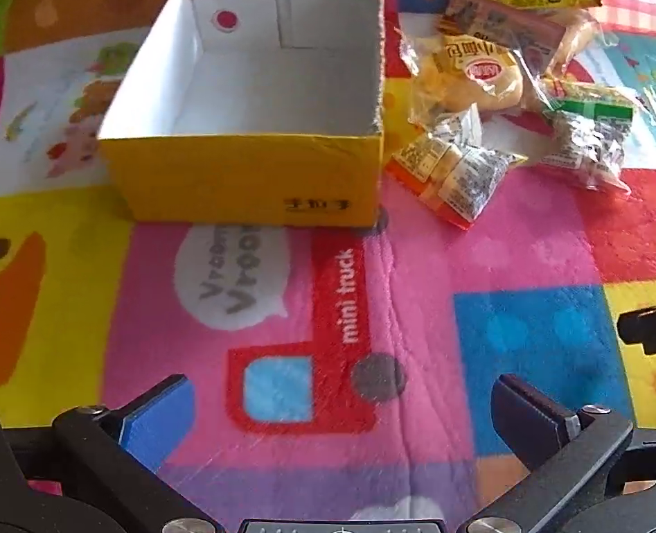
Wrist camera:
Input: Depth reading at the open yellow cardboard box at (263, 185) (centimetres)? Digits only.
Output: 28.7
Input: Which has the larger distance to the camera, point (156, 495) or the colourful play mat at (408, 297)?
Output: colourful play mat at (408, 297)
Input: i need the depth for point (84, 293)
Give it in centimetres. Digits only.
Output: 29.8
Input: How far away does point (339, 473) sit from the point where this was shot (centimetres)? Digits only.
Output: 24.4
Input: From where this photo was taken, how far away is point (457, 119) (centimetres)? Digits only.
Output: 32.7
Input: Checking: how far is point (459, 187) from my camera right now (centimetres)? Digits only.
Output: 31.7
